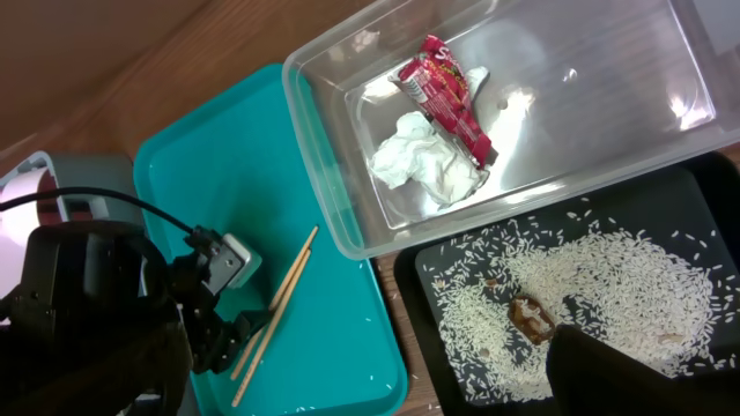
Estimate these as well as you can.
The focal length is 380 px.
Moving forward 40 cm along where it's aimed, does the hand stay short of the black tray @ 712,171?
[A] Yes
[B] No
[B]
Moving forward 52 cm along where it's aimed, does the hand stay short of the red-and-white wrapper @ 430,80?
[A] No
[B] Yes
[A]
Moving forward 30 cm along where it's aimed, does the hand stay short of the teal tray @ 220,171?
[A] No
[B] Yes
[B]
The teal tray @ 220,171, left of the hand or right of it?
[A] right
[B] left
[B]
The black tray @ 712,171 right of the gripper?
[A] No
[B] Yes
[B]
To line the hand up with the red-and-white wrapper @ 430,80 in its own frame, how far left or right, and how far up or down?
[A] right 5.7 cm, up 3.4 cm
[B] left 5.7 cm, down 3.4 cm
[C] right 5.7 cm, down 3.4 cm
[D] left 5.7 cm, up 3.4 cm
[A]
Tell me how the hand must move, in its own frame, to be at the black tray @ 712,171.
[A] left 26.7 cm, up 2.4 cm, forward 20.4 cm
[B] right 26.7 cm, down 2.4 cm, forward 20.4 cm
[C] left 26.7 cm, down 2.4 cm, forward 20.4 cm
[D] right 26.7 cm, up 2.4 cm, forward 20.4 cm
[B]
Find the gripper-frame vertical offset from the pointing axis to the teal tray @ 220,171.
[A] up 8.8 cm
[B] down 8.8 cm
[B]
